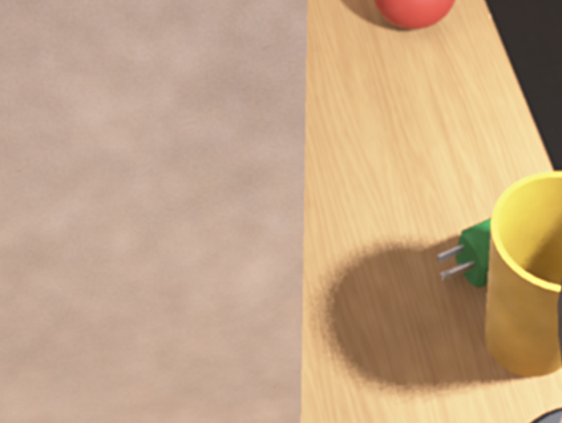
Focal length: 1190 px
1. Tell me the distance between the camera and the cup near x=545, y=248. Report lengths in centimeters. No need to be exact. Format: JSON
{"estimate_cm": 67}
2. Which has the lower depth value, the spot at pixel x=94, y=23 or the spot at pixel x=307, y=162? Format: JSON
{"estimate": "spot at pixel x=94, y=23"}
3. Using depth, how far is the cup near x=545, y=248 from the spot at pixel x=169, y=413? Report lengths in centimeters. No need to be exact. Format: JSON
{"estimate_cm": 28}
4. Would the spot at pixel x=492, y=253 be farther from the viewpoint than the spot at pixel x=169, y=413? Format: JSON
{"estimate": true}
